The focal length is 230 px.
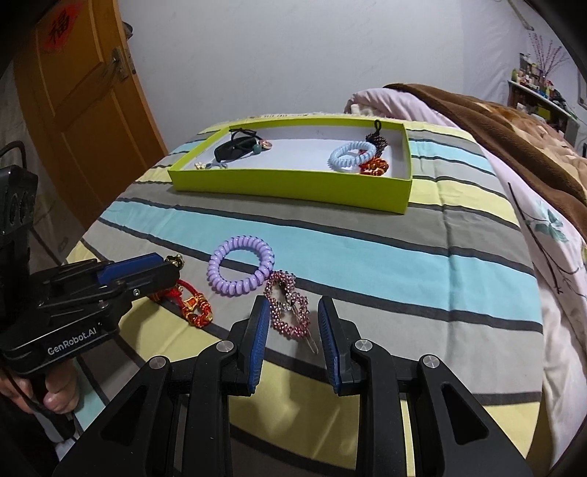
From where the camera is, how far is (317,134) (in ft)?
0.960

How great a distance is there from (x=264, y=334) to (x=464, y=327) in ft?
0.389

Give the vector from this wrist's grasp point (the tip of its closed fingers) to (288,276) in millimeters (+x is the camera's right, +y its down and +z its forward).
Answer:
(-3, -17, 16)

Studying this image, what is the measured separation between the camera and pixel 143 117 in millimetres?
726

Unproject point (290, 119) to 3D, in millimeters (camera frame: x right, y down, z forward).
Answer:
(-2, -185, 292)

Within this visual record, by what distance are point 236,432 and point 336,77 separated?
141.6 centimetres

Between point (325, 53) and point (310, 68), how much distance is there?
0.129 m

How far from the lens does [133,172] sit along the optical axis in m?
0.932

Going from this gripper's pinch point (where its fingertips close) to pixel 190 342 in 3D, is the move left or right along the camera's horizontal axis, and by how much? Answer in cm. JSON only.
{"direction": "left", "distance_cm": 6.8}

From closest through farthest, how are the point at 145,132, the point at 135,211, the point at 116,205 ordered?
the point at 135,211
the point at 116,205
the point at 145,132

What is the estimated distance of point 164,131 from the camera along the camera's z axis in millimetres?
1101

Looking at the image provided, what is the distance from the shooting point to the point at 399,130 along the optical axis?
0.239 metres

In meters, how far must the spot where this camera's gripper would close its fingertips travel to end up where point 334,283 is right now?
0.032

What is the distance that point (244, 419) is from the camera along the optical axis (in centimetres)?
9.4

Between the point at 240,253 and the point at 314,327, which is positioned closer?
the point at 314,327

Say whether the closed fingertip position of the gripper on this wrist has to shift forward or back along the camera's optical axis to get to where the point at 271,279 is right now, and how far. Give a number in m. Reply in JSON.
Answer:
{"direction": "forward", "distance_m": 0.021}

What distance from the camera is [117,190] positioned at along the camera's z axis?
0.996m

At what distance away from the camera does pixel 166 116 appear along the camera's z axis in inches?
40.79

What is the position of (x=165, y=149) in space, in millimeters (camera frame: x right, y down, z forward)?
(-608, -463, 888)

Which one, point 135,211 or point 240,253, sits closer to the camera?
point 240,253

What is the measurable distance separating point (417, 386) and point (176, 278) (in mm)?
159

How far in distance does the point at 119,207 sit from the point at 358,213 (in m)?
0.359

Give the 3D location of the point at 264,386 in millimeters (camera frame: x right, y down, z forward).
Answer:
(-15, 77, 107)

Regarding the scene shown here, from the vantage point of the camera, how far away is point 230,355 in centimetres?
7.3

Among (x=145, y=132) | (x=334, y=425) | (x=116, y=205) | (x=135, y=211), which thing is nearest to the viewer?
(x=334, y=425)

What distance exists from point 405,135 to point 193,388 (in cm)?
28.0

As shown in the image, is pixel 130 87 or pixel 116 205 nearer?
pixel 116 205
